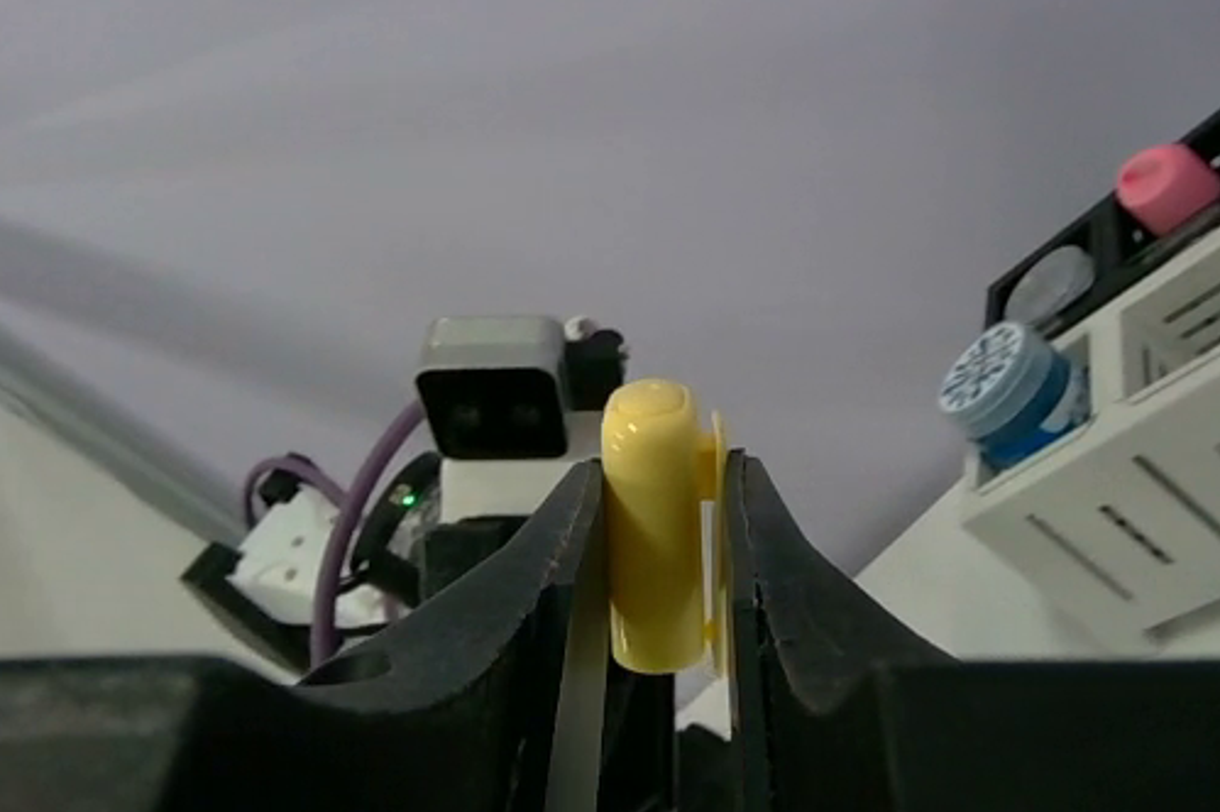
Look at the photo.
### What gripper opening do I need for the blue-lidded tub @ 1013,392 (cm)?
Looks like 6.0 centimeters.

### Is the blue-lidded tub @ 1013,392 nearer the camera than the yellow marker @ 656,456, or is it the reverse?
Pretty sure it's the yellow marker.

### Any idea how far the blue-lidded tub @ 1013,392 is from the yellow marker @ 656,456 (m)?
Roughly 0.372 meters.

